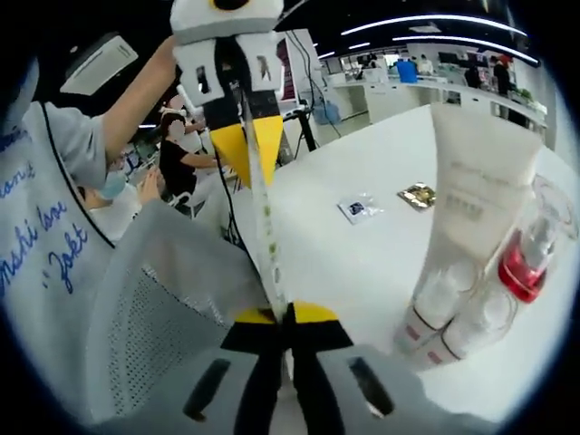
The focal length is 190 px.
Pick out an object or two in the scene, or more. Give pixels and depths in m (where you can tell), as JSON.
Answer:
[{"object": "clear packet", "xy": [357, 208]}, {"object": "gold packet", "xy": [418, 194], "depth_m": 0.266}, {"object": "sachet", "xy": [263, 226]}, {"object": "tube", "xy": [467, 217]}, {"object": "jar", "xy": [471, 331]}, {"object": "red-cored bottle", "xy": [527, 263]}]

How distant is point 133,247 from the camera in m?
0.149

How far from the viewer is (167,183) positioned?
123.3cm

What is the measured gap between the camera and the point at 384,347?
13.2cm

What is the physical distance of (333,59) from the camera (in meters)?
3.887

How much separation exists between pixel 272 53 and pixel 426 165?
37.1 cm

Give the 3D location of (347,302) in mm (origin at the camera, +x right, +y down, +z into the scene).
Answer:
(65, 94, 186)

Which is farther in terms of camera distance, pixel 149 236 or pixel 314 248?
pixel 314 248

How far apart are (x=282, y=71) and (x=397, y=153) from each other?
1.264ft

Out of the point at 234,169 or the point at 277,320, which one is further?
the point at 234,169

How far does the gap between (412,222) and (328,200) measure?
153mm

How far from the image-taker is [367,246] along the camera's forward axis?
234 millimetres

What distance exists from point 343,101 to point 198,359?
3.773m

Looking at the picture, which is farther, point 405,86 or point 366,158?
point 405,86

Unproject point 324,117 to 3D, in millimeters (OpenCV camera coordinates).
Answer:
(659, -1788, 3065)

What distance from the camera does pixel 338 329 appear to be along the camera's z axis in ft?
0.232

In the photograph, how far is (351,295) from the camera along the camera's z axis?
191mm

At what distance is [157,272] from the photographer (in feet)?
0.541
